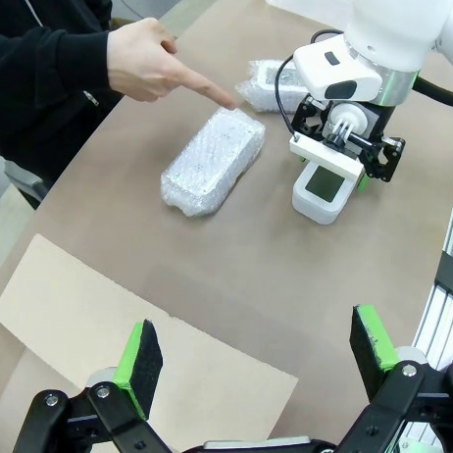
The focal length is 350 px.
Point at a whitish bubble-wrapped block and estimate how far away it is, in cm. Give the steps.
Position in the image: (200, 178)
Edge pixels: (187, 144), (236, 179)
Apparent span = √((236 - 187)² + (179 - 144)²) = 60 px
Actual span ≈ 8.5 cm
Depth = focal length × actual span / apparent span = 350 × 8.5 / 60 = 49.6 cm
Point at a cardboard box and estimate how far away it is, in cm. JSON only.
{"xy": [60, 325], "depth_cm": 34.3}
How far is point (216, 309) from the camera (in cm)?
45.2
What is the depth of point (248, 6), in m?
0.703
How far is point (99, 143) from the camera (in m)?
0.567
